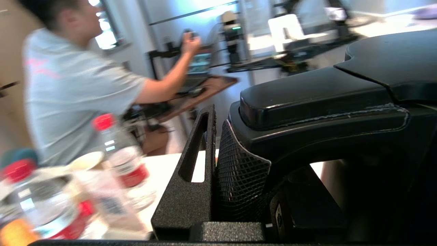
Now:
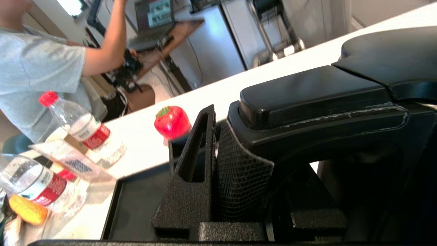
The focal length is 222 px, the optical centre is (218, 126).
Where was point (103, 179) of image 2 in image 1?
[131, 227]
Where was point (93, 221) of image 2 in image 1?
out of view
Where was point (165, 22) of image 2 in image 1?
[199, 74]
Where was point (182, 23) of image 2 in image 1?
[216, 78]
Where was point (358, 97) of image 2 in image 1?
on the gripper
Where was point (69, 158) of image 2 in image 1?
[105, 194]
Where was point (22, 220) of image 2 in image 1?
out of view
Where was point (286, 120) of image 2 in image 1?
on the gripper
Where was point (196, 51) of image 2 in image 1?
[217, 106]
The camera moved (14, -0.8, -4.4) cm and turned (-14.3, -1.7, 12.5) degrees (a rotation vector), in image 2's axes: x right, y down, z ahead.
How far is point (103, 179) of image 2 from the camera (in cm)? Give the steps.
Match in image 1: (131, 227)
Lens distortion: small
Corrected for the turn = (131, 227) rotated by (14.3, 1.7, -12.5) degrees = (161, 179)
Shift in x = 161 - 103 = 58 px
Pixels from centre = 161 - 218 = -57 px
Depth = (focal length × move right - pixels from centre × move ahead) / shift = (222 × 14 - (-57) × (-4.4)) / 58 = (3108 - 250.8) / 58 = 2857.2 / 58 = 49.3 cm
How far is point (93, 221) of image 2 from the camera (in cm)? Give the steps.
Match in image 1: out of view, so can't triangulate
Depth ≈ 44.9 cm
